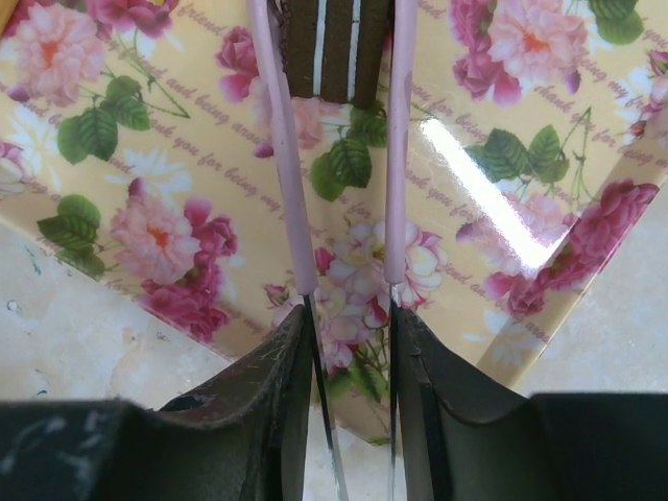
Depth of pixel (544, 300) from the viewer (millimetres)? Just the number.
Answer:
149
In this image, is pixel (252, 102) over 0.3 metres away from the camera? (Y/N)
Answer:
N
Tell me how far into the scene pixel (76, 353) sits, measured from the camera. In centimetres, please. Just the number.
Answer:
17.8
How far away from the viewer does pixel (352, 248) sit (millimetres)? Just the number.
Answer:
159
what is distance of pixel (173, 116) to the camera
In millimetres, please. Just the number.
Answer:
157
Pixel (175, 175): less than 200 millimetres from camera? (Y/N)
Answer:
Y
